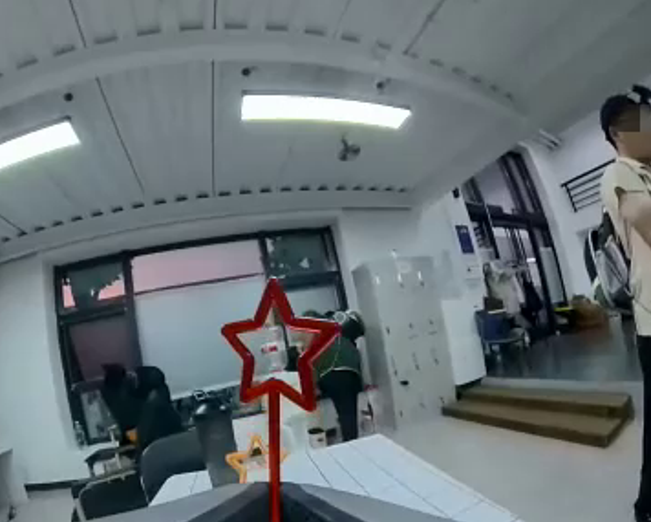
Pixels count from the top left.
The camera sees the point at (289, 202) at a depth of 3.3 m.
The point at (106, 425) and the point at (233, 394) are 1.5 m apart.
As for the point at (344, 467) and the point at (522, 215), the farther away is the point at (522, 215).
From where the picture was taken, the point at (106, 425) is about 2.1 m away.
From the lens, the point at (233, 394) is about 2.7 m away.
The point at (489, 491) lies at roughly 1.2 m from the camera.
